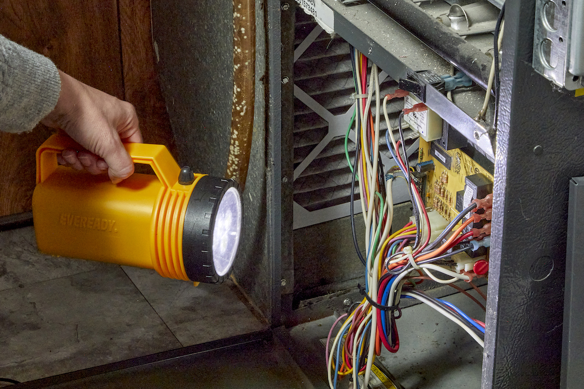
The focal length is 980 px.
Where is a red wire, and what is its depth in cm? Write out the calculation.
Position in the image: (418, 199)
Opposite edges: (399, 140), (427, 244)
Span in pixels = √((427 - 399)² + (244 - 140)²) = 108 px
True span ≈ 11.0 cm
Depth = focal length × true span / span in pixels = 980 × 11.0 / 108 = 99.8 cm
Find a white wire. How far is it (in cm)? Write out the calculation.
Position in the image: (370, 167)
Opposite edges: (368, 259), (373, 65)
Span in pixels = √((373 - 368)² + (259 - 65)²) = 194 px
True span ≈ 21.5 cm
Depth = focal length × true span / span in pixels = 980 × 21.5 / 194 = 108.6 cm
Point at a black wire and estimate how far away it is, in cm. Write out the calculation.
Position in the image: (355, 163)
Opposite edges: (354, 47), (364, 264)
Span in pixels = √((364 - 354)² + (264 - 47)²) = 217 px
True span ≈ 24.1 cm
Depth = focal length × true span / span in pixels = 980 × 24.1 / 217 = 108.8 cm
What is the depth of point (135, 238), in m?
1.015
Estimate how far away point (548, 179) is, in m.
0.782
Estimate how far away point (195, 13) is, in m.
1.229
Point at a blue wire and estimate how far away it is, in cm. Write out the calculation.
Position in the image: (456, 310)
Opposite edges: (402, 294), (484, 329)
Span in pixels = √((484 - 402)² + (329 - 294)²) = 89 px
True span ≈ 8.9 cm
Depth = focal length × true span / span in pixels = 980 × 8.9 / 89 = 98.0 cm
